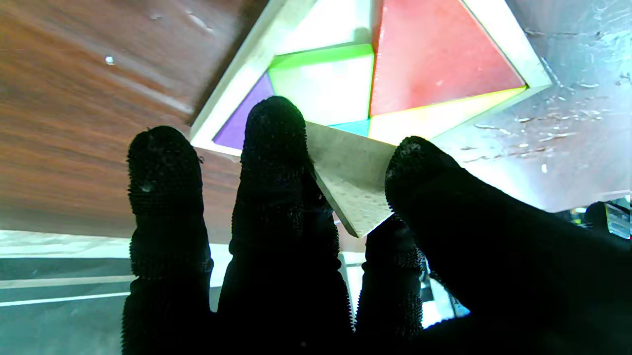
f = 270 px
Can you estimate how far the spot at pixel x=234, y=168 is from the spot at pixel x=502, y=43? [m] A rough figure will do.
About 0.20 meters.
what is distance of the spot at pixel x=319, y=95 to the camera
[m] A rough figure will do.
About 0.15 meters.
What is the distance between the camera and the spot at pixel x=166, y=49? [m] A rough figure will do.
About 0.12 meters.
What depth would a depth sensor at the camera report for the spot at pixel x=453, y=134? [m] A rough figure will do.
About 0.23 meters.
Which has more distance from the camera: the spot at pixel x=234, y=168 or the spot at pixel x=383, y=56?
The spot at pixel x=234, y=168.
Estimate how far from the lens the spot at pixel x=502, y=43 is. [m] A rough figure will do.
About 0.13 meters.
